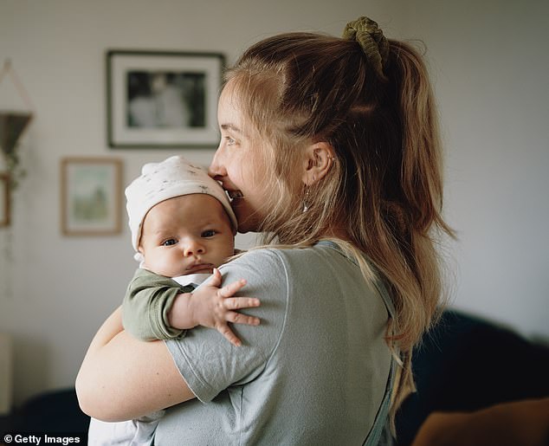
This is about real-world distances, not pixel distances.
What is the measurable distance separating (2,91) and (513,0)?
272 cm

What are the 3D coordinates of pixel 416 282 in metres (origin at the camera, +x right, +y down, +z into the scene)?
(0.24, 0.10, 1.07)

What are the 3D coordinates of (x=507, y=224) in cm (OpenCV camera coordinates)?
(97, 1, 266)

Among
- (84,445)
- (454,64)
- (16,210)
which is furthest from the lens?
(16,210)

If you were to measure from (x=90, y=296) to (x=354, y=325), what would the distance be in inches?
123

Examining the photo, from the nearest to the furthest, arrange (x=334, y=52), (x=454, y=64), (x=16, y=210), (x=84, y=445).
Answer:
1. (x=334, y=52)
2. (x=84, y=445)
3. (x=454, y=64)
4. (x=16, y=210)

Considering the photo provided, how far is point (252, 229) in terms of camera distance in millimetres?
1133

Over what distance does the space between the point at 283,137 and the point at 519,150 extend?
182 centimetres

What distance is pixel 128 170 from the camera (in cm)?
377

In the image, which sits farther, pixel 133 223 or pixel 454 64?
pixel 454 64

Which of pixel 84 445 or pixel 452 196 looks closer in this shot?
pixel 84 445

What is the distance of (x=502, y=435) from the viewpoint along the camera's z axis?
1988 mm

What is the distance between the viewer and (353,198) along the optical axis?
1.04 meters

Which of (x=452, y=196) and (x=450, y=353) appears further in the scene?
(x=452, y=196)

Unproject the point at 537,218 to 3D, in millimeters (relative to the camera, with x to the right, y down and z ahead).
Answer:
(1007, -17, 2443)

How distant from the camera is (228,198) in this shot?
1162mm

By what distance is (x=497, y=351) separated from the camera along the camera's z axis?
2.50 meters

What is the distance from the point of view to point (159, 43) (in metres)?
3.78

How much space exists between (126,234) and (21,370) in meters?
1.00

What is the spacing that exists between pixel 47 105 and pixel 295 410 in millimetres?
3256

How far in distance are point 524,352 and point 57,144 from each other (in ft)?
8.93

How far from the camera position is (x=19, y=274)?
3684mm

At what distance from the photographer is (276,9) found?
390 centimetres
